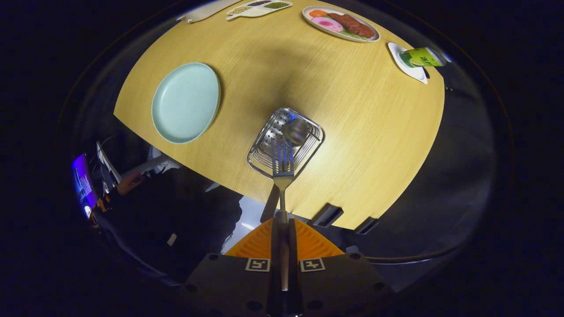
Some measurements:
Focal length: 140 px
**Question:** What's the range from the camera to the worktop seen at <352, 123> (millimeters)? Don't guess: give 'null' if it isn't shown.
**Answer:** Depth: 261 millimeters.

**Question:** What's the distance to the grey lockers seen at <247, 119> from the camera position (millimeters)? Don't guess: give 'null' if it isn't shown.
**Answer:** null

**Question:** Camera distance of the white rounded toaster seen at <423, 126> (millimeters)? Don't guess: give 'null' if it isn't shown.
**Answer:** null

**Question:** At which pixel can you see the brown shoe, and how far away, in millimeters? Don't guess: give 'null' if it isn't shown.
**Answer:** null

